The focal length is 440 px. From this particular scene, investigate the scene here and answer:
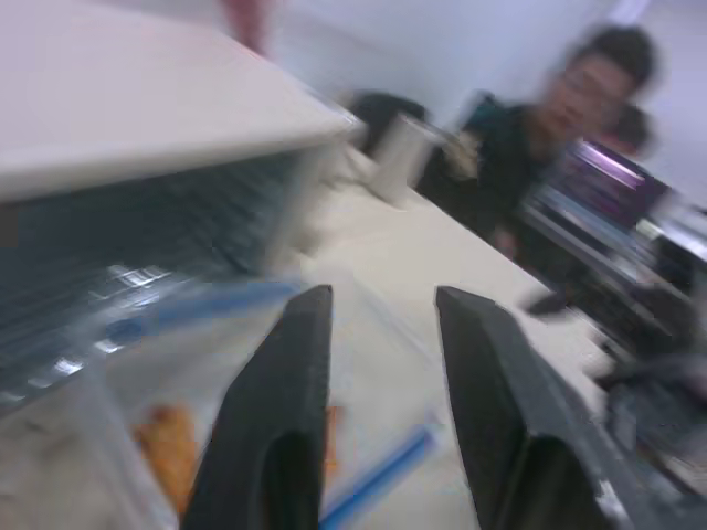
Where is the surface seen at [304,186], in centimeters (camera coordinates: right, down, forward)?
(-4.0, -6.7, 36.1)

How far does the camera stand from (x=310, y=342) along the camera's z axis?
72 millimetres

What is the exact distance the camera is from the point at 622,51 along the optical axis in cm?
93.1

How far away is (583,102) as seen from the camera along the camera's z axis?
0.998 meters

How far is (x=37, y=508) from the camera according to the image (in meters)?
0.222

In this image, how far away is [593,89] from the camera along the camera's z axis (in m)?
0.978

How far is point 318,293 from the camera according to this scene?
0.090m

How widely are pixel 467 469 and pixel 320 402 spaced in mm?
29

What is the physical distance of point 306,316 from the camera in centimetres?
8.0

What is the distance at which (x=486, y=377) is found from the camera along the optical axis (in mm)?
69

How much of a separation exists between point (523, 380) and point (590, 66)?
1.130 meters

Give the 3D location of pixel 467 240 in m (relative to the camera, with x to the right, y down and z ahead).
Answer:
(0.203, -0.047, 0.774)

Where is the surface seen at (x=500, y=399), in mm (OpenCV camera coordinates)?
(22, 19, 64)

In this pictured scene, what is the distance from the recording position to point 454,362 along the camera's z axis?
82mm
